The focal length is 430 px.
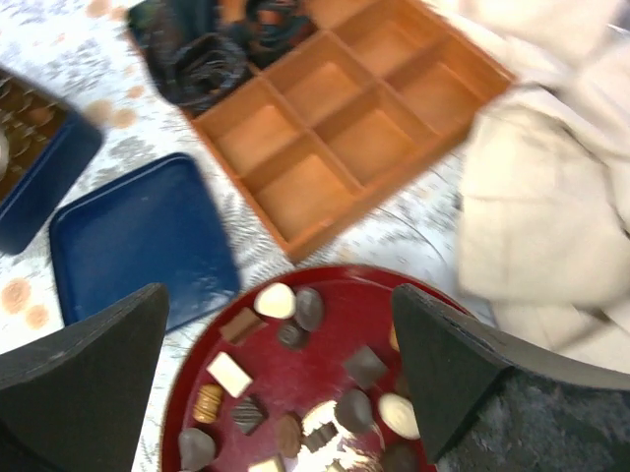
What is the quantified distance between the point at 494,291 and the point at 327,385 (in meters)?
0.159

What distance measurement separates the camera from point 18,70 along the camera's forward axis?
0.553m

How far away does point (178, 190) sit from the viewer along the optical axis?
1.488 ft

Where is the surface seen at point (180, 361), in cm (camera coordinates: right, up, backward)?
(-12.8, -11.9, -39.4)

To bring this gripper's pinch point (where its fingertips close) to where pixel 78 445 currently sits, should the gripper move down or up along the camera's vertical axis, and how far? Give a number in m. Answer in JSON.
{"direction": "down", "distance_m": 0.022}

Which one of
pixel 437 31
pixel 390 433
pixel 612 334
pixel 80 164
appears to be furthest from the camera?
pixel 80 164

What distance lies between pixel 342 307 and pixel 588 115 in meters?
0.264

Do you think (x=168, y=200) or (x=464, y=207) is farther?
(x=168, y=200)

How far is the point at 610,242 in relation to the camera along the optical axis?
1.096ft

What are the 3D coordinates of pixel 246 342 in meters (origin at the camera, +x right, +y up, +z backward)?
(-0.063, -0.098, -0.385)

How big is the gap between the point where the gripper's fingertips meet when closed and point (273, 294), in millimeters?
235

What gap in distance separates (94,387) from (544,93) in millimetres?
401

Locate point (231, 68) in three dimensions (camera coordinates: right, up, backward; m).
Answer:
(-0.083, 0.167, -0.420)

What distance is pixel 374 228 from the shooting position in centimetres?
41.1

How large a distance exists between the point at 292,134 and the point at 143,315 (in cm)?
36.0

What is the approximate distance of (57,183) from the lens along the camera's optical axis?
45.5 centimetres

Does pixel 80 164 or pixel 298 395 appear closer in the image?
pixel 298 395

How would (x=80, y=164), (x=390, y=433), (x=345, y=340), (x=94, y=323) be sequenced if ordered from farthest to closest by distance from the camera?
(x=80, y=164)
(x=345, y=340)
(x=390, y=433)
(x=94, y=323)

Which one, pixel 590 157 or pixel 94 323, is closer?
pixel 94 323

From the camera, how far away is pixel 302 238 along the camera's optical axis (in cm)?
37.0

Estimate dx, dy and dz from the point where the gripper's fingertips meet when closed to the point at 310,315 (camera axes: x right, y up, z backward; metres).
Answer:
(0.008, -0.049, -0.220)

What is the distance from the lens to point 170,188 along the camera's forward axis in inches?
17.93

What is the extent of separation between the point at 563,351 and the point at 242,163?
0.329m

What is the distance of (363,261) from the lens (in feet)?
1.319

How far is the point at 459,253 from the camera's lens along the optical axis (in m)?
0.367

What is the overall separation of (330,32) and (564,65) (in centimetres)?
21.7

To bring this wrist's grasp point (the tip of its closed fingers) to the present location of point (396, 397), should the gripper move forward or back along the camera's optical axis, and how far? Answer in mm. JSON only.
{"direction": "forward", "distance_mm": 200}
